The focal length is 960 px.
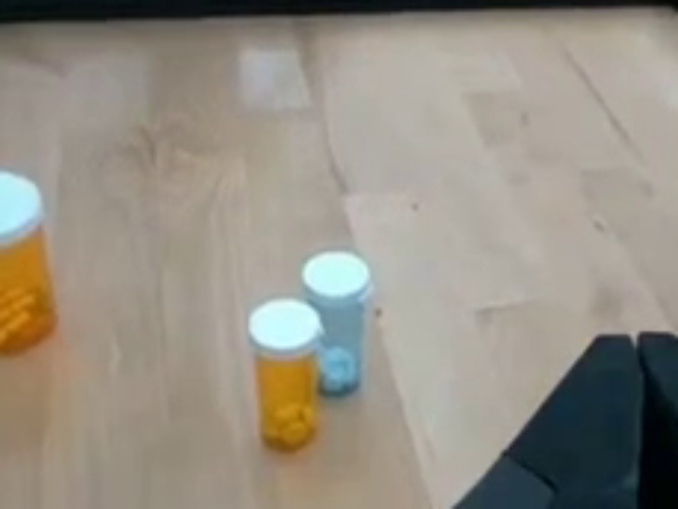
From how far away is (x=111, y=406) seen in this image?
41.8 cm

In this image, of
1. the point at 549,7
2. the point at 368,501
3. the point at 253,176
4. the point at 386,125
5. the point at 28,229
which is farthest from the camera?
the point at 549,7

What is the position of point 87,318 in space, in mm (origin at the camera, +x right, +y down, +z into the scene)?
(-107, 27, 456)

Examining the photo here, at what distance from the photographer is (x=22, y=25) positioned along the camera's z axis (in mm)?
656

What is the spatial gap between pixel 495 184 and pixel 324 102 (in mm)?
126

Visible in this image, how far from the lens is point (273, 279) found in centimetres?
47.5

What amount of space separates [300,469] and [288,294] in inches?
3.95

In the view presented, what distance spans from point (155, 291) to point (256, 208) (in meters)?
0.07

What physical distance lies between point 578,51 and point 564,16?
5.3 cm

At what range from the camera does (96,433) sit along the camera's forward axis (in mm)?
407

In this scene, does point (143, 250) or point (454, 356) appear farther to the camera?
point (143, 250)

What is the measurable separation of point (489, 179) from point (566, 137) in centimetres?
7.0

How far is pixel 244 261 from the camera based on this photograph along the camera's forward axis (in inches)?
19.15

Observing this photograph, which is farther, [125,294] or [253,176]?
[253,176]

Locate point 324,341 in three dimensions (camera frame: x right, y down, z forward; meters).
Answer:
(-0.004, 0.035, 0.396)

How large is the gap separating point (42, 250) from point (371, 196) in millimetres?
173

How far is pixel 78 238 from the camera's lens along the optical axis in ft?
1.63

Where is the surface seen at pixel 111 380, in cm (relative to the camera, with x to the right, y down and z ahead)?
(-9.1, 5.2, 42.9)

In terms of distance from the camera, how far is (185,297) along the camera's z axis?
0.47 m

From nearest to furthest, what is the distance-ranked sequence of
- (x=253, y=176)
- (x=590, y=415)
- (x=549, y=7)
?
(x=590, y=415), (x=253, y=176), (x=549, y=7)

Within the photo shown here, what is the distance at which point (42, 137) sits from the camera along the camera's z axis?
1.842 feet

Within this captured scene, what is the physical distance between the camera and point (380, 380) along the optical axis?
0.43 metres

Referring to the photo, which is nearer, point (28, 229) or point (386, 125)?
point (28, 229)
